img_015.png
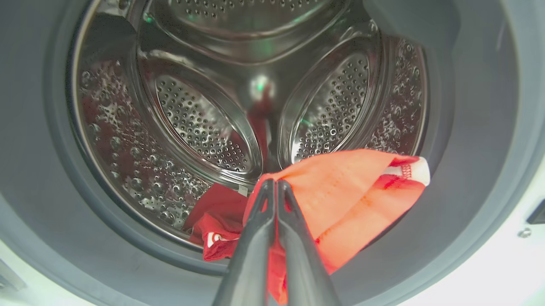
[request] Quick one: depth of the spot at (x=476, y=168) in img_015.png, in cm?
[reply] Its depth is about 10.9 centimeters.
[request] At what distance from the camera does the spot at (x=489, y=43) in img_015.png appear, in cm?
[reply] Maybe 8.5 centimeters.
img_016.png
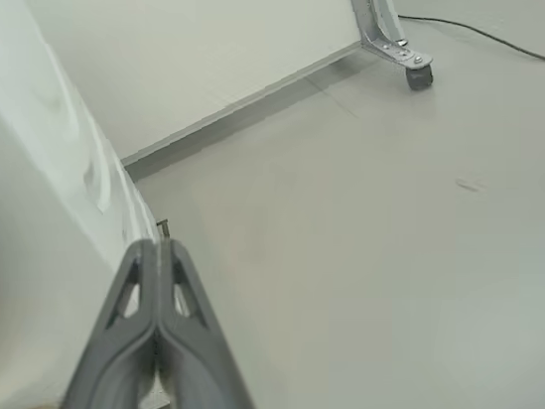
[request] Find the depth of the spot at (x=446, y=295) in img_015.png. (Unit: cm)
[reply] Roughly 17.1 centimeters.
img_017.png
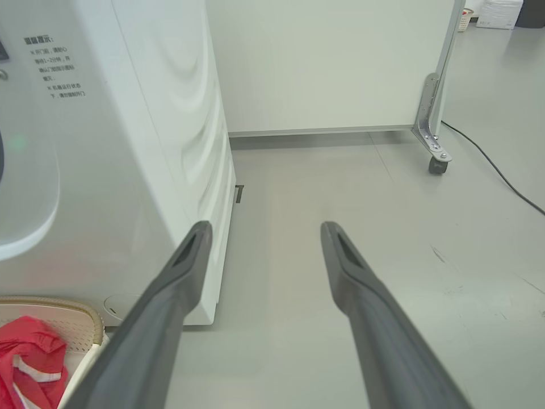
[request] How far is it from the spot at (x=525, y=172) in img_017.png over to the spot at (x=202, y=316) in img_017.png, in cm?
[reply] Estimated: 94.6 centimeters.
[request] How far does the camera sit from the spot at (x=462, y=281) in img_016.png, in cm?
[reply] The depth is 65.6 centimeters.
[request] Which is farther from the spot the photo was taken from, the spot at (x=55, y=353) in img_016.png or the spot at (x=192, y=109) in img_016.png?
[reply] That's the spot at (x=192, y=109) in img_016.png.
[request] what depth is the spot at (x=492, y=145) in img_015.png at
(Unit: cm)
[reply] Approximately 10.1 centimeters.
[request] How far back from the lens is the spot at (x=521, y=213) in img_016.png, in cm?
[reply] It's roughly 72.0 centimeters from the lens.
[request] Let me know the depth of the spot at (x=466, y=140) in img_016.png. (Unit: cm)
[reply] Close to 87.7 centimeters.
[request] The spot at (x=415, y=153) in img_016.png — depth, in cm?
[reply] Somewhere near 89.2 centimeters.
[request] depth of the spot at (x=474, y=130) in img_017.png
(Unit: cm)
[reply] 101.9 centimeters.
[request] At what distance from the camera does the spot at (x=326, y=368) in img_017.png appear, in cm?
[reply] The spot at (x=326, y=368) in img_017.png sits about 42.5 centimeters away.
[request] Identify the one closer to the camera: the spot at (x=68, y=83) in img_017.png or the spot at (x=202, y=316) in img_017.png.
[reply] It looks like the spot at (x=68, y=83) in img_017.png is nearer.
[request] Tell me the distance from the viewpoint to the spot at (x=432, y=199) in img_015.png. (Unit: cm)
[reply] Roughly 13.3 centimeters.
